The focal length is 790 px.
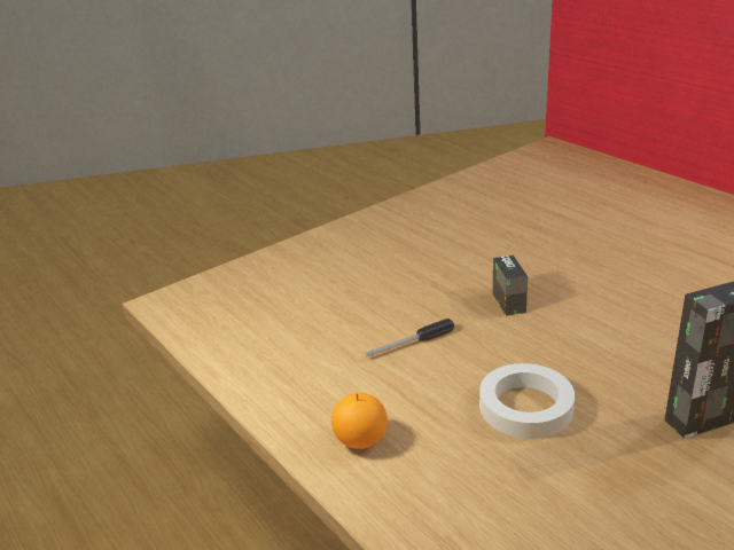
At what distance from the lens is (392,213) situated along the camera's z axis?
4.772 feet

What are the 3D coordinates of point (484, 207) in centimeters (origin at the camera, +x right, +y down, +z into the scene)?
(21.5, -12.3, 145.1)

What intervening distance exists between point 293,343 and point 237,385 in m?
0.112

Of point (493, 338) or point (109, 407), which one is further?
point (109, 407)

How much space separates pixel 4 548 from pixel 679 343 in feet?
5.501

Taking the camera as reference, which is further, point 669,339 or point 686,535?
point 669,339

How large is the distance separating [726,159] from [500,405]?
772mm

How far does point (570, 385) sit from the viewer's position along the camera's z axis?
963mm

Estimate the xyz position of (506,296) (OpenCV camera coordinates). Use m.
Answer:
(0.198, 0.030, 1.125)

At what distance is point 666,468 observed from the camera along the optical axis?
86.8 centimetres

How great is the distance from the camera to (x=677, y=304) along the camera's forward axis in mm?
1142

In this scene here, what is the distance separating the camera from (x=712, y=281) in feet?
3.898

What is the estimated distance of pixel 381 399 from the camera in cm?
100.0

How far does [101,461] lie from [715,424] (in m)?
1.675

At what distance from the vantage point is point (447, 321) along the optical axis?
1108 millimetres

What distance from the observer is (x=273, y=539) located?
1.855 metres

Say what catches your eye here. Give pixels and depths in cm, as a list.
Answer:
- box [509,285]: 111.7 cm
- screwdriver [420,335]: 109.1 cm

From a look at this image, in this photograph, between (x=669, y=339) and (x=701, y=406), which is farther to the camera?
(x=669, y=339)
